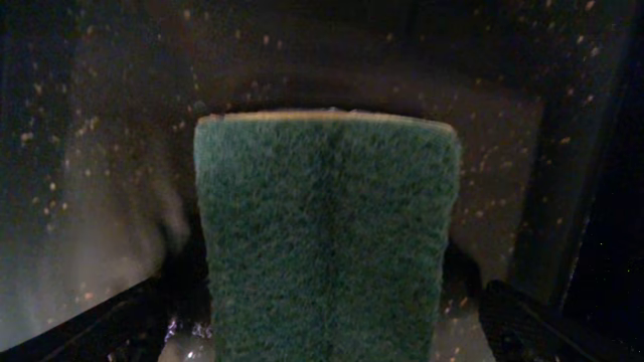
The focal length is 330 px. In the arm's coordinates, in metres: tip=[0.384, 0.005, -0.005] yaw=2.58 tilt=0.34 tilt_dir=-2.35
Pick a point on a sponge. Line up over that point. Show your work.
Sponge: pixel (327, 231)
Spot straight below the gripper: (321, 297)
Error right in the image: about 0.001 m
Error up in the image: about 0.023 m
Image right, in the arm's axes = (cos(yaw), sin(yaw)) = (cos(2.58), sin(2.58)) = (-0.846, 0.533)
Image up, in the arm's axes = (-sin(yaw), cos(yaw)) = (-0.533, -0.846)
Move = error right * image right + error up * image up = 0.001 * (-0.846, 0.533) + 0.023 * (-0.533, -0.846) = (-0.013, -0.019) m
New position = tip + move = (0.384, 0.005) + (-0.013, -0.019) = (0.371, -0.014) m
Length of the move = sqrt((-0.013)^2 + (-0.019)^2) = 0.023 m
Lined up to begin with (within 0.02 m)? 0.023 >= 0.02, so no
